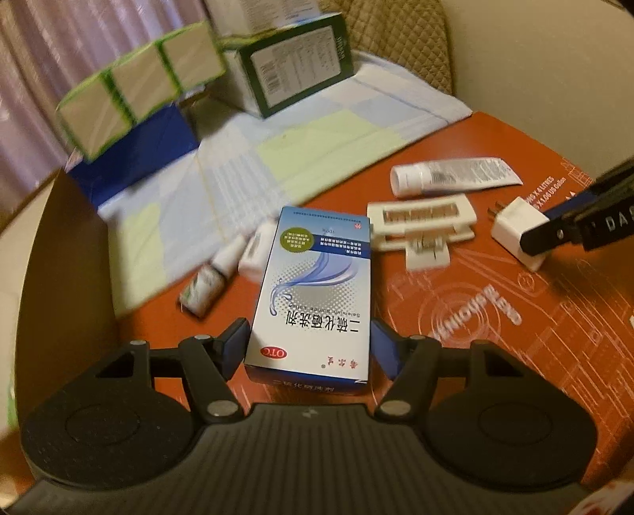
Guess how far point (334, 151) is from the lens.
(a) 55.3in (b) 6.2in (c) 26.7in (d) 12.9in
(d) 12.9in
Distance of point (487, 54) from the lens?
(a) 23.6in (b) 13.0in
(a) 23.6in
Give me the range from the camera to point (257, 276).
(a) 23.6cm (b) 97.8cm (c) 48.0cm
(a) 23.6cm
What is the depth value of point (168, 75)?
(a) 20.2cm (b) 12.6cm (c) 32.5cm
(c) 32.5cm
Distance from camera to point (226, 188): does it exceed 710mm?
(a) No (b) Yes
(a) No
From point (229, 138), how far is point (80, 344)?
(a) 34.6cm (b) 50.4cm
(a) 34.6cm
